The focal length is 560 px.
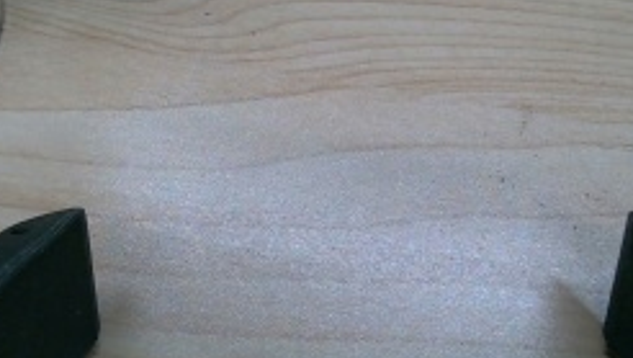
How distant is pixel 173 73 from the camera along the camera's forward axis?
123 mm

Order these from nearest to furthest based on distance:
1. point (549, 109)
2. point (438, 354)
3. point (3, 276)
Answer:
1. point (3, 276)
2. point (438, 354)
3. point (549, 109)

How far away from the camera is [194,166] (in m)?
0.112

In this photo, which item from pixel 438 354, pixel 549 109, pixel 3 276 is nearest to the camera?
pixel 3 276

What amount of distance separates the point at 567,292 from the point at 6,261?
0.295 ft

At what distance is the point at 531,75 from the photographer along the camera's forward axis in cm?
12.5

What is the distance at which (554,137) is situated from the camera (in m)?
0.117

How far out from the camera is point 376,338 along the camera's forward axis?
96 millimetres

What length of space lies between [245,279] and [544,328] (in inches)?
2.09

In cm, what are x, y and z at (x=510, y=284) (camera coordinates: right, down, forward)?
(3.5, 1.9, 10.1)

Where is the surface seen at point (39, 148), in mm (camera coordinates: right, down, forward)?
(-57, -6, 113)

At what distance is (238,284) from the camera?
0.100 meters

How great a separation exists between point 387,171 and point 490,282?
0.094 ft

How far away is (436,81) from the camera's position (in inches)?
4.87

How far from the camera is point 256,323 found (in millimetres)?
97

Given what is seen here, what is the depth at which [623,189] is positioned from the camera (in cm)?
11.2

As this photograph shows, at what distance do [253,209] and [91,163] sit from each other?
0.114 ft

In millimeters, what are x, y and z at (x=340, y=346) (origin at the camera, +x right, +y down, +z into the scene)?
(4, 29, 95)

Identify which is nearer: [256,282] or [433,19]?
[256,282]

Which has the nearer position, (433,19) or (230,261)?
(230,261)

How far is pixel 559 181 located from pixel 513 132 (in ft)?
0.045

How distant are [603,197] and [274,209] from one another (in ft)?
0.211
